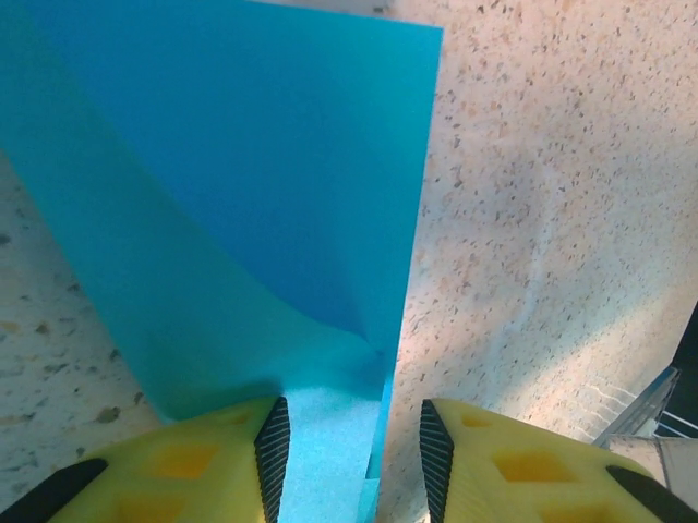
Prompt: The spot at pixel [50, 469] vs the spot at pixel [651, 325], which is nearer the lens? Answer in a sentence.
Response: Out of the spot at pixel [50, 469] and the spot at pixel [651, 325], closest to the camera is the spot at pixel [50, 469].

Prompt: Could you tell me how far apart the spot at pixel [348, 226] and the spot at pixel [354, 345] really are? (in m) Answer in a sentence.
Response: The Euclidean distance from the spot at pixel [348, 226] to the spot at pixel [354, 345] measures 0.032 metres.

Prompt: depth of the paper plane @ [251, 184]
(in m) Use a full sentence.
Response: The distance from the camera to the paper plane @ [251, 184] comes out to 0.079 metres.

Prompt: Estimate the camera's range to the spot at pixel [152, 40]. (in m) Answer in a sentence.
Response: From the lens, the spot at pixel [152, 40] is about 0.062 metres away.

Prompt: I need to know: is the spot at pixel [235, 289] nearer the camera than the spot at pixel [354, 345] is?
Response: yes

